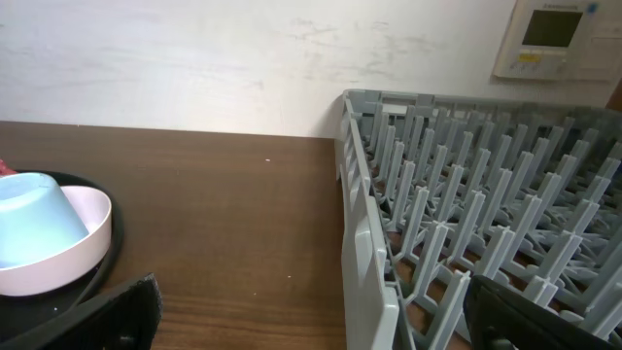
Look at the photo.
1. If the image is split into two equal columns numbered 0 and 1 from the left, which holds the light-blue cup, column 1 or column 0?
Column 0
2. Suppose the light-blue cup was the goal and the gripper had been traveling to the right as the camera sees it. Has it overshot or stopped short?
Overshot
